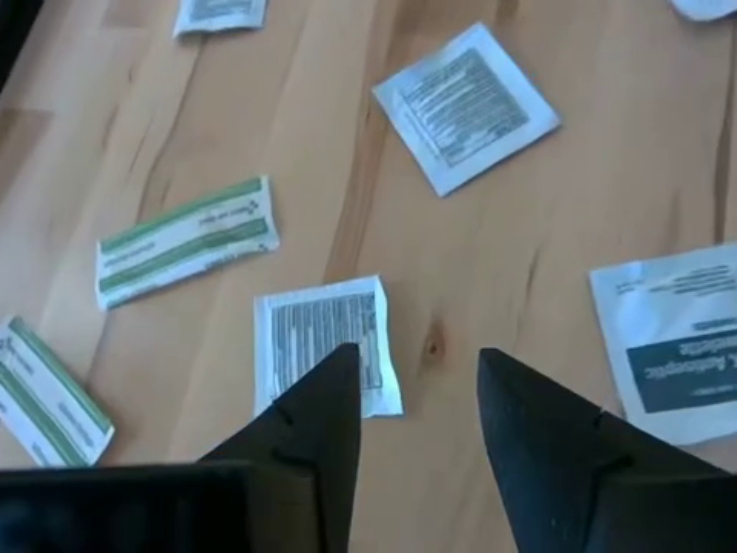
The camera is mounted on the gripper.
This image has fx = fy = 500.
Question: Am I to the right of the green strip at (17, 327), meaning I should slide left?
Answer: yes

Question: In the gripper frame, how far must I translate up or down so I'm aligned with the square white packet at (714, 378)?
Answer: 0.8 inches down

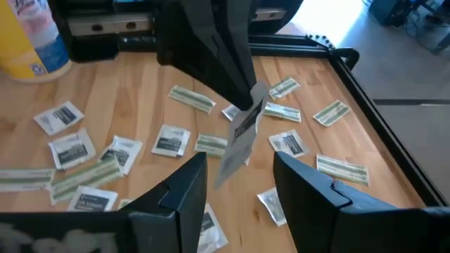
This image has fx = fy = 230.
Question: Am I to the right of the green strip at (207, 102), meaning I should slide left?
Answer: yes

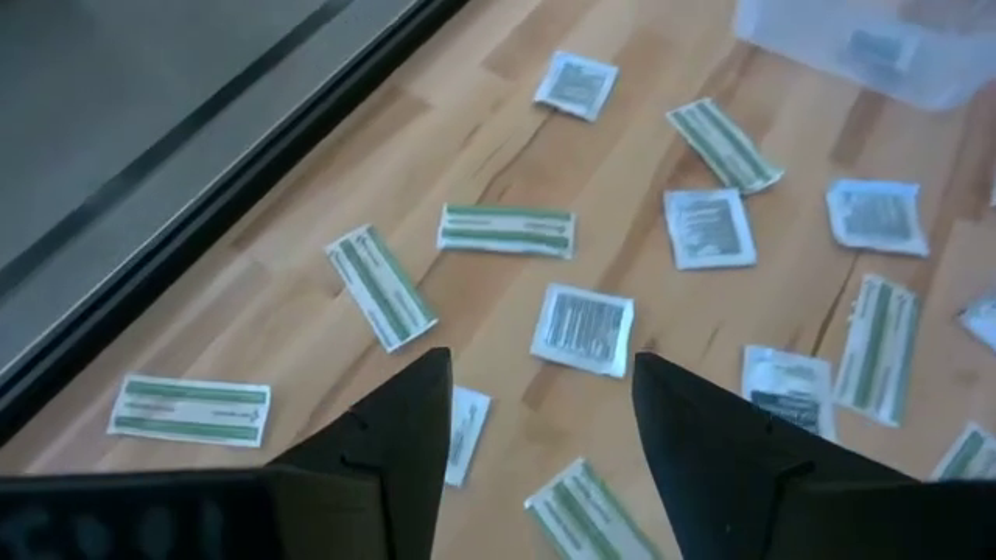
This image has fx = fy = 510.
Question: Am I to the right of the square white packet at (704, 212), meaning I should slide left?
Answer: no

